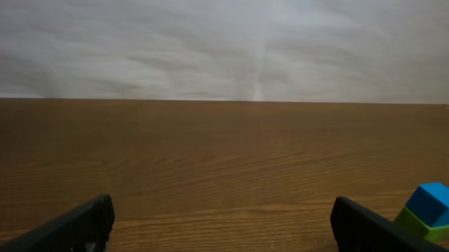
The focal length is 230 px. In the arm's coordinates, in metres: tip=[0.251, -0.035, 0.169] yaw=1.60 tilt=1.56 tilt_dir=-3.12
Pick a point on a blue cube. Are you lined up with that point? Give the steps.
Blue cube: at (432, 203)
Spot straight below the gripper: below the image
Error right in the image ≈ 0.205 m
Error up in the image ≈ 0.100 m
Image right, in the arm's axes = (cos(yaw), sin(yaw)) = (cos(1.60), sin(1.60)) = (-0.029, 1.000)
Image up, in the arm's axes = (-sin(yaw), cos(yaw)) = (-1.000, -0.029)
Move = error right * image right + error up * image up = 0.205 * (-0.029, 1.000) + 0.100 * (-1.000, -0.029) = (-0.106, 0.202) m
Target = tip + move = (0.251, -0.035) + (-0.106, 0.202) = (0.145, 0.167) m
Distance to move = sqrt((-0.106)^2 + 0.202^2) = 0.228 m
Lined up (within 0.02 m)? 0.228 >= 0.02, so no
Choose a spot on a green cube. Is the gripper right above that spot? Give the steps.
Green cube: at (420, 225)
Spot straight below the gripper: below the image
Error right in the image ≈ 0.199 m
Error up in the image ≈ 0.091 m
Image right, in the arm's axes = (cos(yaw), sin(yaw)) = (cos(1.60), sin(1.60)) = (-0.029, 1.000)
Image up, in the arm's axes = (-sin(yaw), cos(yaw)) = (-1.000, -0.029)
Move = error right * image right + error up * image up = 0.199 * (-0.029, 1.000) + 0.091 * (-1.000, -0.029) = (-0.097, 0.196) m
Target = tip + move = (0.251, -0.035) + (-0.097, 0.196) = (0.154, 0.161) m
Distance to move = sqrt((-0.097)^2 + 0.196^2) = 0.219 m
Lined up (within 0.02 m)? 0.219 >= 0.02, so no
